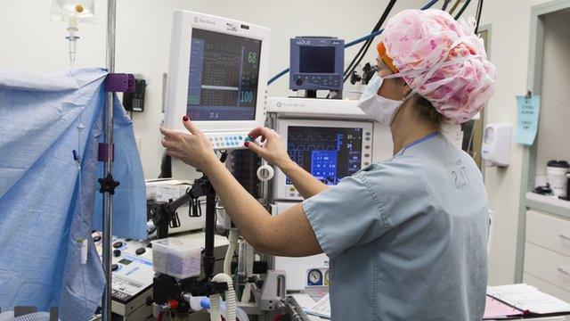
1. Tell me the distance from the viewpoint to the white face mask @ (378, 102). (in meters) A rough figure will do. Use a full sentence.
Relative to the camera, the white face mask @ (378, 102) sits at a depth of 1.79 meters.
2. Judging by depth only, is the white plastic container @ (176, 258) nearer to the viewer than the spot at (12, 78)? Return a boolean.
False
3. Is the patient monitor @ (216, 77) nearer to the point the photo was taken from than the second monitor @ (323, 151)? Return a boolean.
True
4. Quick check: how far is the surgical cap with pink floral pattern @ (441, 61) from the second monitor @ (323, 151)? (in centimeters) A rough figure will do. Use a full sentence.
Measured in 3D, the distance from the surgical cap with pink floral pattern @ (441, 61) to the second monitor @ (323, 151) is 90 centimeters.
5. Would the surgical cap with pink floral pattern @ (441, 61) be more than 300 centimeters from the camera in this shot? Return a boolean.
False
